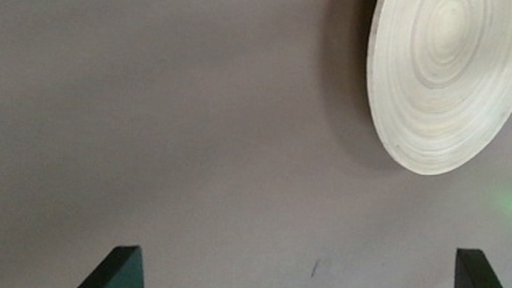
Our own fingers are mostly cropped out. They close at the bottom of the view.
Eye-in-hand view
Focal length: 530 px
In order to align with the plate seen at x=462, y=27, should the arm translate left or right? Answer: From what I can see, right.
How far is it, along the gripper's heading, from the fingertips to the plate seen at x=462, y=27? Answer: Looks like 0.400 metres.
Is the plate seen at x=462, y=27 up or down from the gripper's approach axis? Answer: Move the gripper up.
